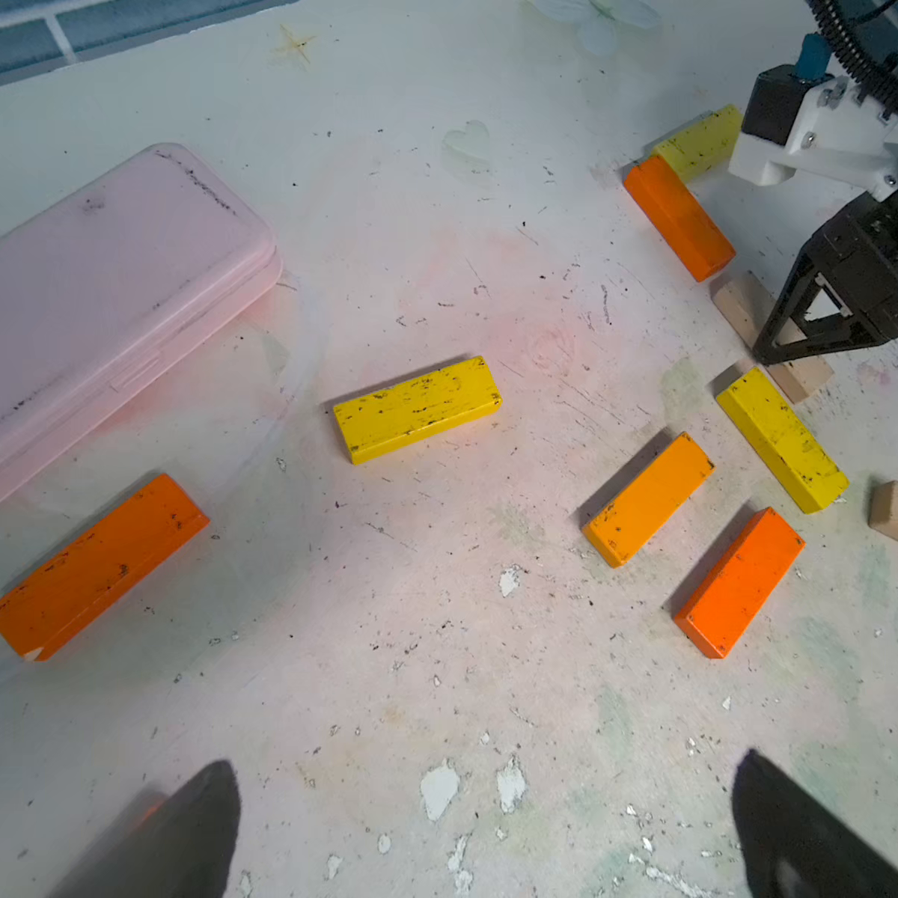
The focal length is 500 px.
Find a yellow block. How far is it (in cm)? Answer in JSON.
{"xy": [753, 403], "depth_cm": 31.3}
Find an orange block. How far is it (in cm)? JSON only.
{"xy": [90, 575], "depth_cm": 22.7}
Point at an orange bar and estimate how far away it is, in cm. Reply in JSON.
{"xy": [663, 197], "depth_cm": 34.1}
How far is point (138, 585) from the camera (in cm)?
24.1
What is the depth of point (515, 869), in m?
0.24
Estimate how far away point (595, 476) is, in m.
0.30
